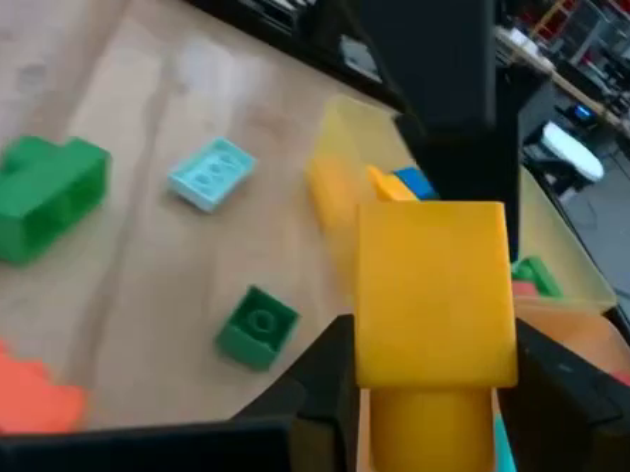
Input: Can you tell whether the small green brick at (x=255, y=335) is broader than 1.4 cm?
Output: Yes
Input: Can you tell whether the yellow brick at (x=433, y=312) is broader than 4.7 cm?
Output: No
Input: Please compute the straight-line distance between the small green brick at (x=255, y=335) and the blue brick at (x=207, y=176).
Output: Around 11.8 cm
Input: closer one? the small green brick at (x=255, y=335) / the yellow brick at (x=433, y=312)
Output: The yellow brick
